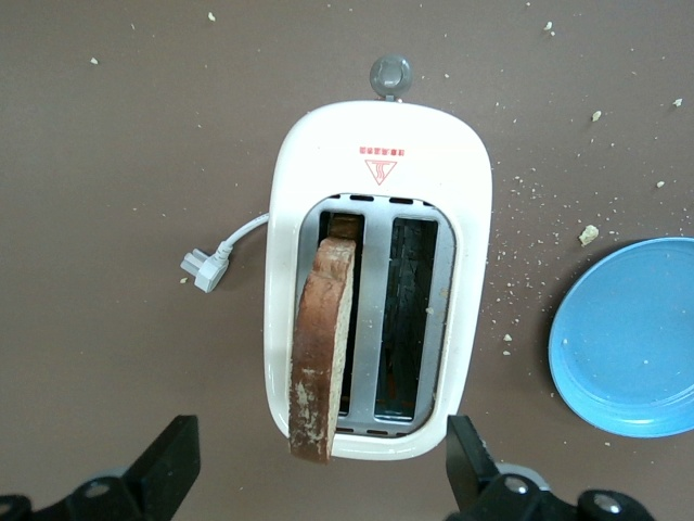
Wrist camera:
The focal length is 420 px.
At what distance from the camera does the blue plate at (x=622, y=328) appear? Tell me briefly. I'd say 40.5 centimetres.
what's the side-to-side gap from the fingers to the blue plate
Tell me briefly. That's 27.5 centimetres to the right.
